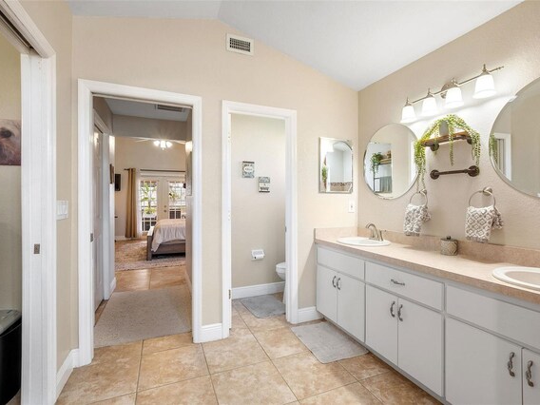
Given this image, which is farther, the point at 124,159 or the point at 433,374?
the point at 124,159

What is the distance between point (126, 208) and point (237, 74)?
7.06 meters

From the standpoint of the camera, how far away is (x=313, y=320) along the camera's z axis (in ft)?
9.01

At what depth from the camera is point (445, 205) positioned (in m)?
2.12

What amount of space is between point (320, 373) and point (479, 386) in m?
0.94

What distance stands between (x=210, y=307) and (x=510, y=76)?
2757 mm

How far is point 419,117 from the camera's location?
7.54 feet

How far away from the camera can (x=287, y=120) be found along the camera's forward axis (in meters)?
2.66

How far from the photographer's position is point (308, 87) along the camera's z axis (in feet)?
8.98

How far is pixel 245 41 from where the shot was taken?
8.06ft

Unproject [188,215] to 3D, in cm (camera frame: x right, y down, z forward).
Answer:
(-102, 16, 333)

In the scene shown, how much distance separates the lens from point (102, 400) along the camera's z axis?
5.39 ft

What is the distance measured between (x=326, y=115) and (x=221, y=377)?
2.52 meters

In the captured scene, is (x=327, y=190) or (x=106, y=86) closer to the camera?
(x=106, y=86)

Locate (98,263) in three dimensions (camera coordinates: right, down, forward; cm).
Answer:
(-194, 69, 299)

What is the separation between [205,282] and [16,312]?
127 centimetres

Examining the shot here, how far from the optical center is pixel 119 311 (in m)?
2.95

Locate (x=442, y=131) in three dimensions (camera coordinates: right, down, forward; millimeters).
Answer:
(1348, -554, 2112)

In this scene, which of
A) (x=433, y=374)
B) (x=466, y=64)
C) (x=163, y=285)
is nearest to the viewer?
(x=433, y=374)

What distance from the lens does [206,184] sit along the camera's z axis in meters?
2.34

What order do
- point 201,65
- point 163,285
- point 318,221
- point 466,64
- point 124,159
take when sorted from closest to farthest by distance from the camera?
point 466,64 < point 201,65 < point 318,221 < point 163,285 < point 124,159

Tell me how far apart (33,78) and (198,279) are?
1.76 metres

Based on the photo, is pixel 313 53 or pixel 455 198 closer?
pixel 455 198
